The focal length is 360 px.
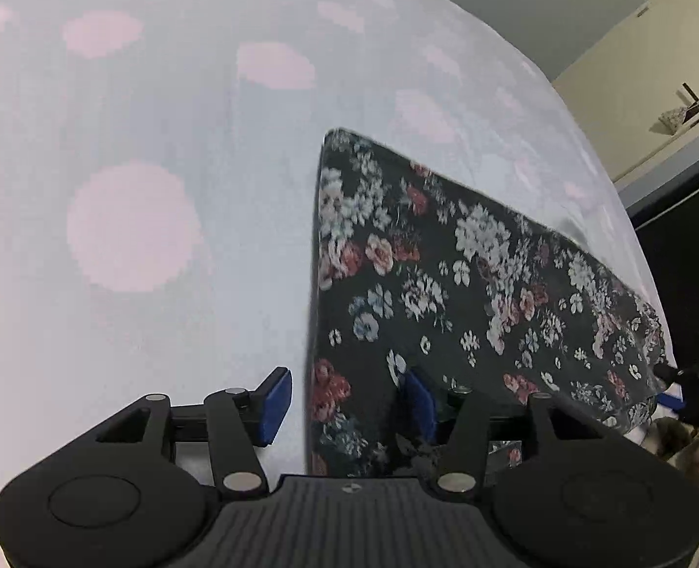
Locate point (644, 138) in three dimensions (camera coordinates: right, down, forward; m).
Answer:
(1.435, -0.716, 1.199)

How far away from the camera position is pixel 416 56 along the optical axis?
1.106 feet

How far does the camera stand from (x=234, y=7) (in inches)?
9.40

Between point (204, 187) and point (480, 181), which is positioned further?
point (480, 181)

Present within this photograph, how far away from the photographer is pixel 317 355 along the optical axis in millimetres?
139

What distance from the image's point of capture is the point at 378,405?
0.442 ft

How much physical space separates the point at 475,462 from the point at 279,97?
0.225 metres

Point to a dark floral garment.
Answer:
(447, 295)

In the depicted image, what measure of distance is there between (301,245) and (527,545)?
153 millimetres

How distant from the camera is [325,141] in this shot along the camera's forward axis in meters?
0.209

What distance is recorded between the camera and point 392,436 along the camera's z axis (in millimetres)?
130

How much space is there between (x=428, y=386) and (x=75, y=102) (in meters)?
0.226

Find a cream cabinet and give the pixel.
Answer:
(642, 75)

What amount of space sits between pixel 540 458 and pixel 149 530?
7.6 centimetres

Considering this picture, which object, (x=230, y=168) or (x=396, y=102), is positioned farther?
(x=396, y=102)

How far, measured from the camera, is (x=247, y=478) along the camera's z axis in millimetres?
60

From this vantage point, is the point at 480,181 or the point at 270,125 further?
the point at 480,181

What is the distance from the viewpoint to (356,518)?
5.2 centimetres

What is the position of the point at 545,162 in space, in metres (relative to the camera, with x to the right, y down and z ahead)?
(0.236, -0.147, 0.371)
